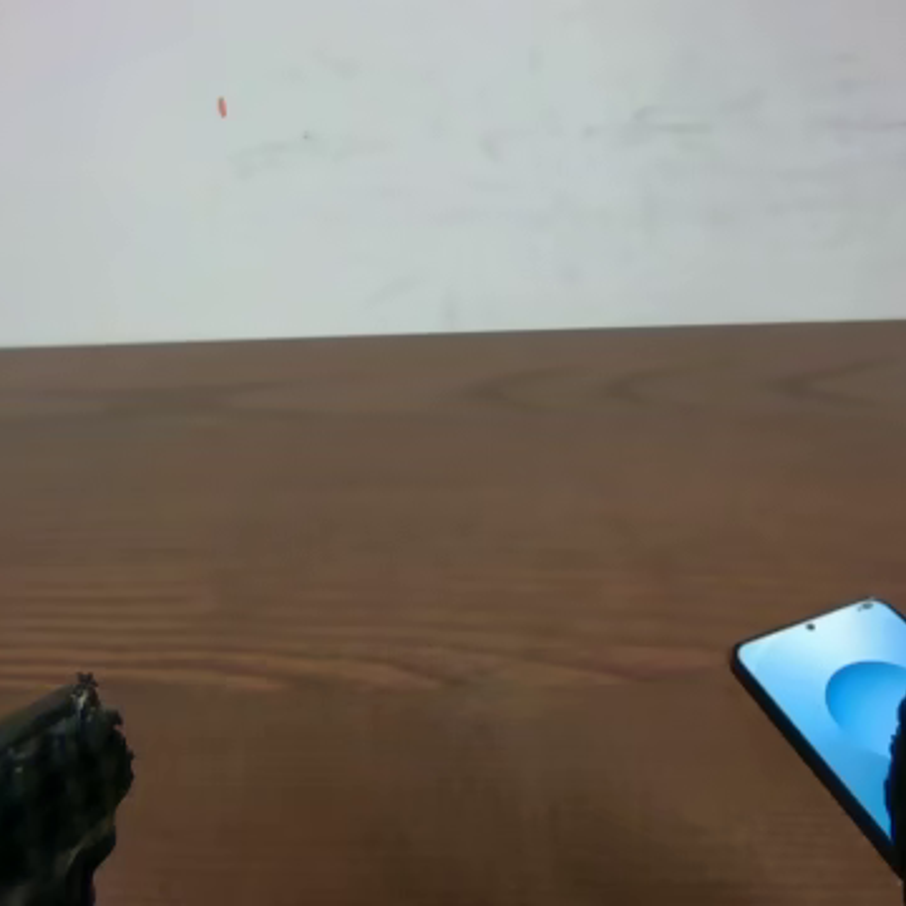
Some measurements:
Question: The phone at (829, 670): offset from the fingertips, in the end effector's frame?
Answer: Right by 12.0 cm / down by 13.8 cm / forward by 17.2 cm.

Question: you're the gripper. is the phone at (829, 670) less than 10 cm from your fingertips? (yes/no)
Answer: No.

